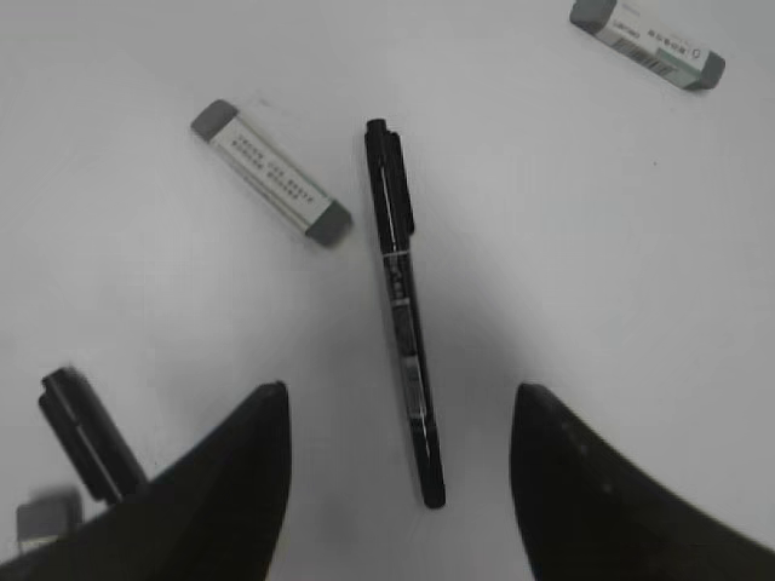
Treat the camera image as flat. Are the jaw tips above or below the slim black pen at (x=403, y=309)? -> Below.
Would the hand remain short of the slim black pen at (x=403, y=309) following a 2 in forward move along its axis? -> Yep.
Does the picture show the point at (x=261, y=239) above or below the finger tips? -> Above.
